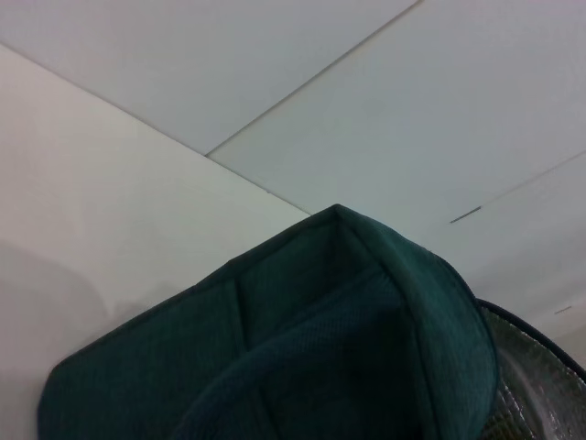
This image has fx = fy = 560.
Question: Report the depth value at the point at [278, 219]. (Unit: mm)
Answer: I'd say 563 millimetres.

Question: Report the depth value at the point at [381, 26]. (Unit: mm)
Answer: I'd say 419 millimetres.

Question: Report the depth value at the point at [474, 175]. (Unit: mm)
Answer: I'd say 657 millimetres.

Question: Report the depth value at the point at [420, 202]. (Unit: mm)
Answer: I'd say 679 millimetres.

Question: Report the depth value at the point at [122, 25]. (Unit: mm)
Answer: I'd say 360 millimetres.

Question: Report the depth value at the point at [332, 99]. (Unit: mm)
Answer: I'd say 475 millimetres.

